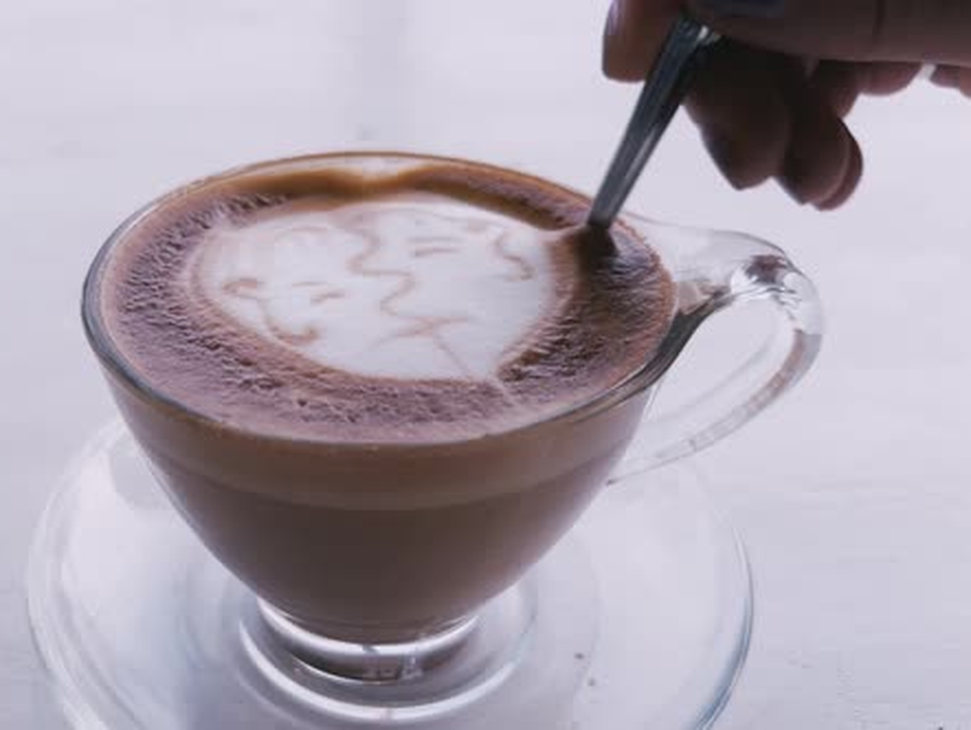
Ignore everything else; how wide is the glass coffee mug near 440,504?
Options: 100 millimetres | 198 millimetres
100 millimetres
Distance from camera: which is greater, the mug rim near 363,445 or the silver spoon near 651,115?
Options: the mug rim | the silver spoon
the silver spoon
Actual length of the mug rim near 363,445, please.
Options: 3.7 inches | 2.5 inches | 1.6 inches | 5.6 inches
3.7 inches
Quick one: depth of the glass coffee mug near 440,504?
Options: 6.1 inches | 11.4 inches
11.4 inches
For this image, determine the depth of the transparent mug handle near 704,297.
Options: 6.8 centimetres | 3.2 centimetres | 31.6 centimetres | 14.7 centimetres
31.6 centimetres
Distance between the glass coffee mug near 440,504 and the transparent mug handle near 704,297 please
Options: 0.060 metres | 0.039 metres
0.060 metres
